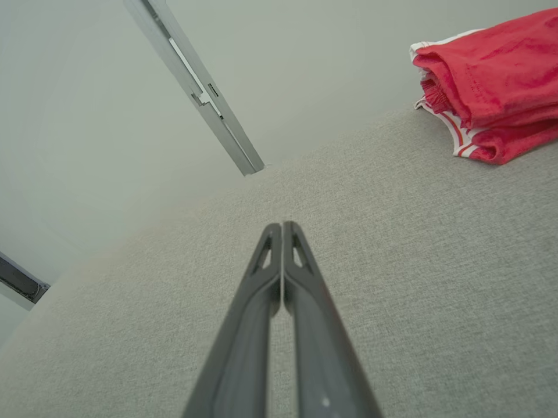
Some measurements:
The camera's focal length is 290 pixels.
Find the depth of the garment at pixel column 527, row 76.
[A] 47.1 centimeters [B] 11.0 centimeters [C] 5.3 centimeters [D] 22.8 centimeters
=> [D]
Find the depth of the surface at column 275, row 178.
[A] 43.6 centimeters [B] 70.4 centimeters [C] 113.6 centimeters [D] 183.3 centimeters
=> [A]
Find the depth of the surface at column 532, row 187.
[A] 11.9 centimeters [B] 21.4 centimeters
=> [B]
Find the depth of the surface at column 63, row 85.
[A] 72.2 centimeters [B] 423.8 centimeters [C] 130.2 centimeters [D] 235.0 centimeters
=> [A]
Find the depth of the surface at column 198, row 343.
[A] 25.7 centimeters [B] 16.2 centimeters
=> [A]
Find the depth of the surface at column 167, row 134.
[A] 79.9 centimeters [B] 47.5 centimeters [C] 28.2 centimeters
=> [A]
